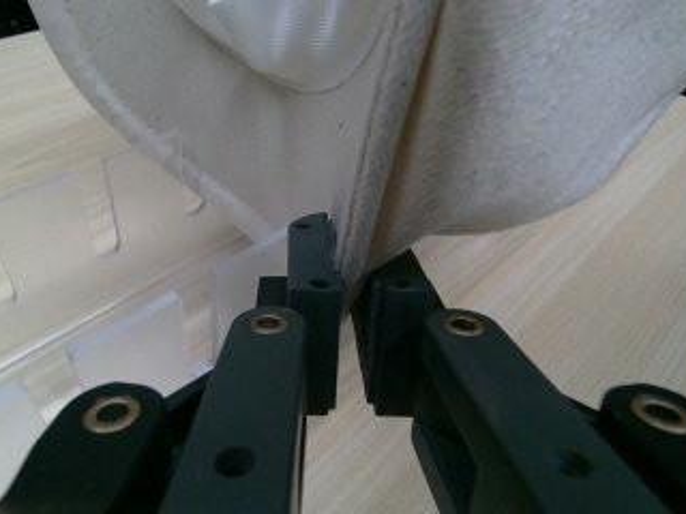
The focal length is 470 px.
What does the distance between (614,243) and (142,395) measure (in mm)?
259

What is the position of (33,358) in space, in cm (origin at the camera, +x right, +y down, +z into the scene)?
(-11.9, 3.9, 16.8)

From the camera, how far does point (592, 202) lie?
27.7cm

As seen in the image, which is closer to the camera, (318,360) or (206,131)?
(318,360)

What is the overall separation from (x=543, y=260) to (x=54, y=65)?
0.36m

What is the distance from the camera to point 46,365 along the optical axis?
167 mm

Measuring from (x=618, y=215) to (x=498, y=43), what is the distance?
9.28 inches

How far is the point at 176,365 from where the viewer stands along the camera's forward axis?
0.12 m

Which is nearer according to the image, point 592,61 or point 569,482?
point 569,482

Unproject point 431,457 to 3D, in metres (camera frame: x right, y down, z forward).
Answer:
(0.015, 0.034, 0.079)

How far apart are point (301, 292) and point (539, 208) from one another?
1.99 inches

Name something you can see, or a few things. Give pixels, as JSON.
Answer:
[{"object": "clear slotted tray", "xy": [18, 266]}]

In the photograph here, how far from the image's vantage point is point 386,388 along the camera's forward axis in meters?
0.09

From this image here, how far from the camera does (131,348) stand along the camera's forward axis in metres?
0.11

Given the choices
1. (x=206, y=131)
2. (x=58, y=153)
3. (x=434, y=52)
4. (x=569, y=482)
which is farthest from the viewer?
(x=58, y=153)

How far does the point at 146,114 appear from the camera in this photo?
0.579ft

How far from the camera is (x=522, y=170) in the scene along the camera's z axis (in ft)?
0.29

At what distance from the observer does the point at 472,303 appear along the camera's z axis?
21.5cm
